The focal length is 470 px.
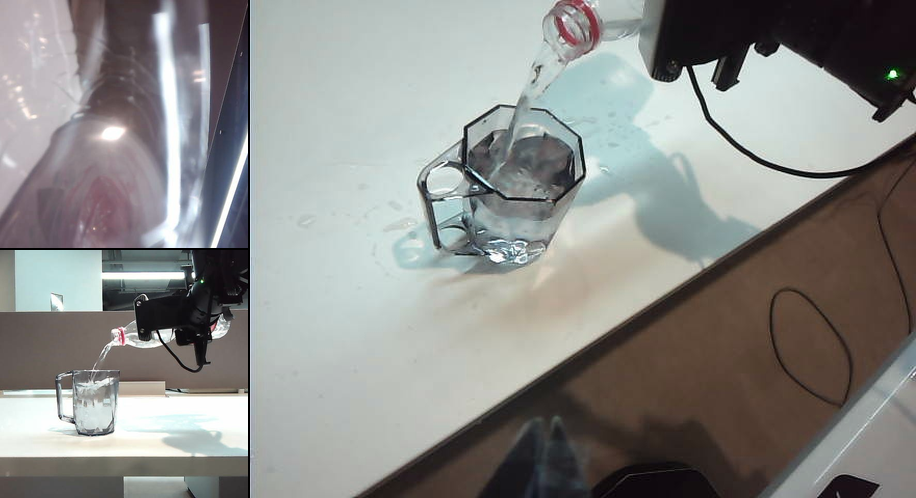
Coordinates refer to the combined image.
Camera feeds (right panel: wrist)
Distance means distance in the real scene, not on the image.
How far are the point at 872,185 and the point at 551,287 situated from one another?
4.604 feet

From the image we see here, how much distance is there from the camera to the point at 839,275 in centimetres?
122.5

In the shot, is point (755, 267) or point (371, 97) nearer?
point (371, 97)

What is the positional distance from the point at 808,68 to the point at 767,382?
661mm

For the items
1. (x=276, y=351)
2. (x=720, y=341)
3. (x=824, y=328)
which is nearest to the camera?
(x=276, y=351)

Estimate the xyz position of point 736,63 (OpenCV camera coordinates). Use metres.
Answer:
(0.103, -0.133, 0.337)

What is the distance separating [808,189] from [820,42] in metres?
0.264

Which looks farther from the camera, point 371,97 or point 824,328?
point 824,328

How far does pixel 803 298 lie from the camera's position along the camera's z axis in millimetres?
1156

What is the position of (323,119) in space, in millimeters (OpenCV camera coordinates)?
(-226, -111, 400)

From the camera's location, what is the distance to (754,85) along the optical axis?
58.2cm

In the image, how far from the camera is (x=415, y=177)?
1.297 feet

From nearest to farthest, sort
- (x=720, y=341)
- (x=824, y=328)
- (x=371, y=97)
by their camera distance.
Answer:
1. (x=371, y=97)
2. (x=720, y=341)
3. (x=824, y=328)

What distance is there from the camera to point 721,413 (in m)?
0.957

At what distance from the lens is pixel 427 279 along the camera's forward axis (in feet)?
1.164

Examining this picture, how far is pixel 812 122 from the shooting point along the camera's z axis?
1.893 ft

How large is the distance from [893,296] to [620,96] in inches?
42.94

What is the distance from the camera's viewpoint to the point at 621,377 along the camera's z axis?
0.937 m

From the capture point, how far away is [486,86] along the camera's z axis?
465mm

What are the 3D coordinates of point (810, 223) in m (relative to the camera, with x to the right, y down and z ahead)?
(0.595, -0.073, 1.291)

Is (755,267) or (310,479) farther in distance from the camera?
(755,267)

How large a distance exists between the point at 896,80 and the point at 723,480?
829 mm

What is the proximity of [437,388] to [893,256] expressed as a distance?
1362 millimetres
